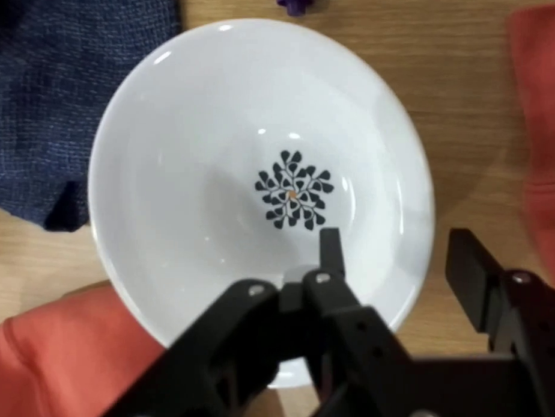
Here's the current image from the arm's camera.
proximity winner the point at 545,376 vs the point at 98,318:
The point at 545,376
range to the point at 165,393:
9 centimetres
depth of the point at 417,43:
20 centimetres
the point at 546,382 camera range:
7 centimetres
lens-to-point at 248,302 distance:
11 centimetres
